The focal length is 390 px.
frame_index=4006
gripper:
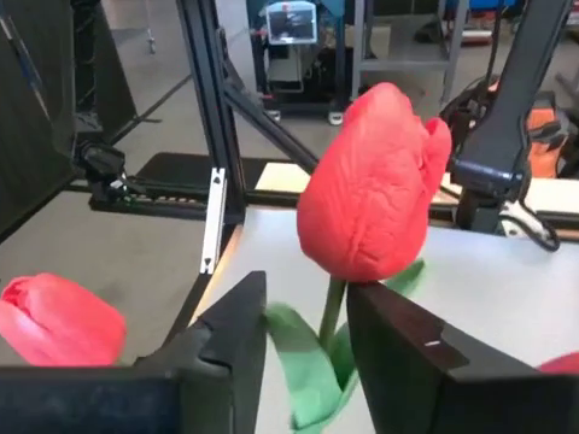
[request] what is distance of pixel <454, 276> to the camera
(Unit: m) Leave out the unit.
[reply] 0.51
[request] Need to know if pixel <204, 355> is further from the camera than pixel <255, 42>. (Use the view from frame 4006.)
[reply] No.
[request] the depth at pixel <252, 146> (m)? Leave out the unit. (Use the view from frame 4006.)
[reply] 2.49
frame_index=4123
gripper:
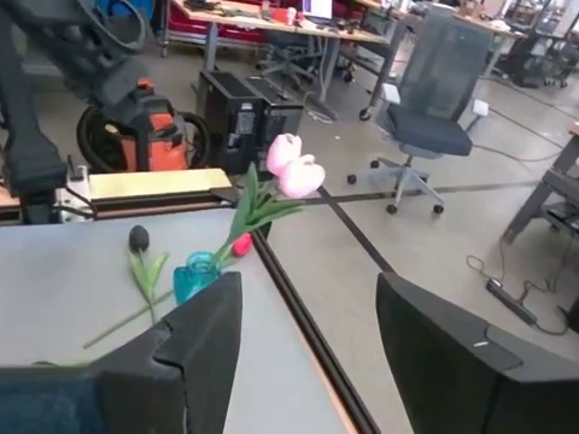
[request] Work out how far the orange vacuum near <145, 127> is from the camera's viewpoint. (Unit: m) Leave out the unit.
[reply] 1.78
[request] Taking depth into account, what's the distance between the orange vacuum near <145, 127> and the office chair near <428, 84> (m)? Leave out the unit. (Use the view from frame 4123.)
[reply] 1.84
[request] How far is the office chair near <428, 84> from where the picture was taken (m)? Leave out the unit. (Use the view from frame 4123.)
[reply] 2.61
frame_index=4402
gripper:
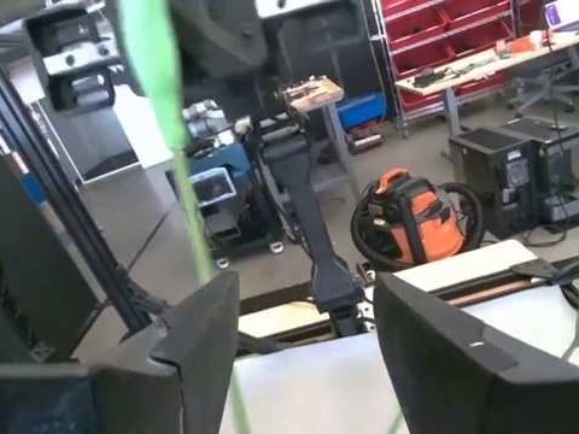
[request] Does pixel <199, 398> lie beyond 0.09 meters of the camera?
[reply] No.
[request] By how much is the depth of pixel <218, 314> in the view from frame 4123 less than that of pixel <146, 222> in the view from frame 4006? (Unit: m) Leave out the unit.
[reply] 1.94
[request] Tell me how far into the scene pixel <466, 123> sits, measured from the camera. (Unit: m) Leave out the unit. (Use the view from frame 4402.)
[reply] 3.86
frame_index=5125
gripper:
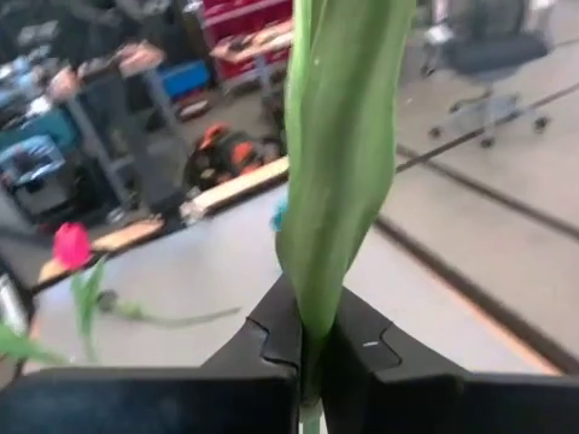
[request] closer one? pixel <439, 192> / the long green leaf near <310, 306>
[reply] long green leaf near <310, 306>
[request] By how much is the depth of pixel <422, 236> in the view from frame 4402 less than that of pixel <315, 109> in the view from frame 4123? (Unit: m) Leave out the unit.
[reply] 1.98
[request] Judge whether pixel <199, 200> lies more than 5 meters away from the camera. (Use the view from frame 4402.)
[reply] No.
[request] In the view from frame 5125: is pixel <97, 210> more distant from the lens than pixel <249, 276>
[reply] Yes.
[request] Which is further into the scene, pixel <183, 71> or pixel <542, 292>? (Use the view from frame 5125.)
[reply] pixel <183, 71>
